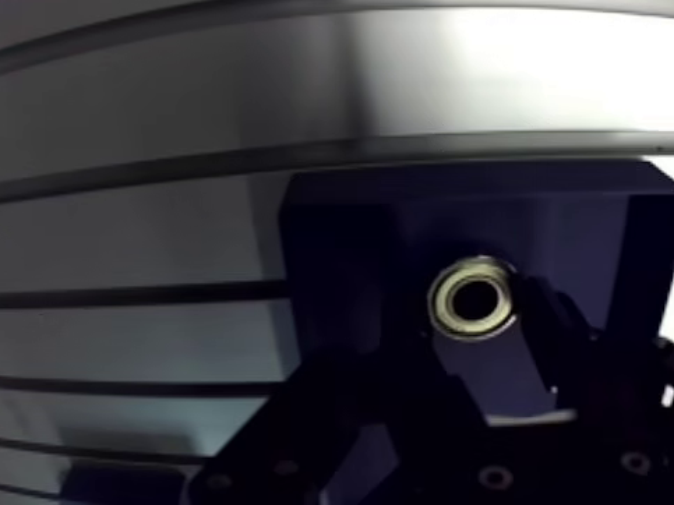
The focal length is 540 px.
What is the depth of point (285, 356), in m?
0.209
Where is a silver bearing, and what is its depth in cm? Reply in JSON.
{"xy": [472, 310], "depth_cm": 18.1}
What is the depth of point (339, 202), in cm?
15.2
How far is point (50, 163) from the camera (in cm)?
16.6
